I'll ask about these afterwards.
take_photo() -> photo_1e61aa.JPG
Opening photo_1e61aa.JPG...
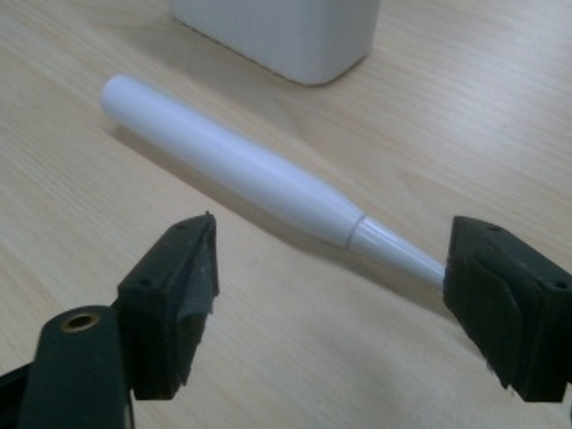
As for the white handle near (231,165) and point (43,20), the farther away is point (43,20).
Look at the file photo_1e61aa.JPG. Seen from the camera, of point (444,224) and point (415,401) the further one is point (444,224).
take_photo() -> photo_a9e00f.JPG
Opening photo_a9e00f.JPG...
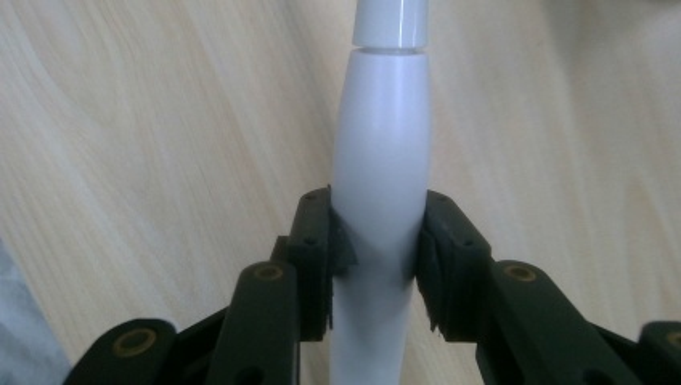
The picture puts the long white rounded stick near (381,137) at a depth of 3.0 inches.
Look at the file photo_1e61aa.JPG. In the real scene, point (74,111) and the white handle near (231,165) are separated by 4.7 inches, point to point.
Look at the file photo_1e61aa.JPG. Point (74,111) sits 9.1 inches from the camera.
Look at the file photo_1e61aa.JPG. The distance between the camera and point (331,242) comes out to 6.6 inches.
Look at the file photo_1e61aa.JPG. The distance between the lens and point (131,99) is 7.9 inches.
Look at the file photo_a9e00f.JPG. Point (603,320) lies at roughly 6.5 inches from the camera.
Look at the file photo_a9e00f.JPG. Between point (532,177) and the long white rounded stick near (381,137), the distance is 4.2 inches.
